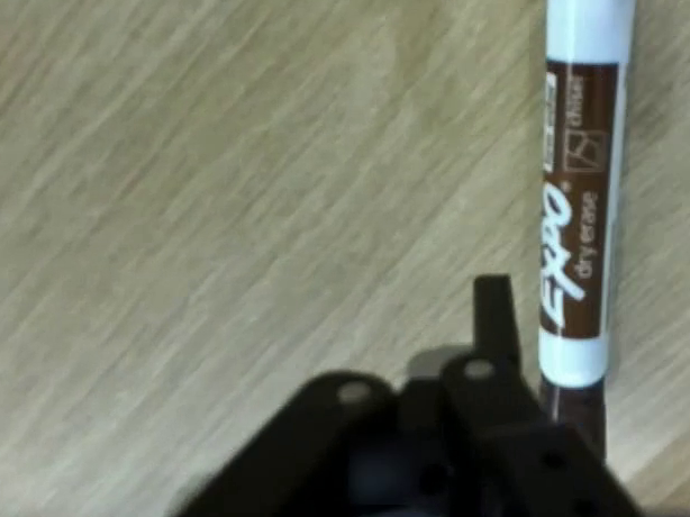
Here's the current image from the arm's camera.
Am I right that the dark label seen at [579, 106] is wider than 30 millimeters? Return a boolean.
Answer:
False
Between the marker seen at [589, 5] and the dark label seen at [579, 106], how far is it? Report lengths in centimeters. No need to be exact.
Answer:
roughly 2 centimeters
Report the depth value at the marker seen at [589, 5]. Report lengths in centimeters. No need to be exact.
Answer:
About 17 centimeters from the camera.
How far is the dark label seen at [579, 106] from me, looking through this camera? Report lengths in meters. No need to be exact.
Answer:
It's about 0.18 meters away.
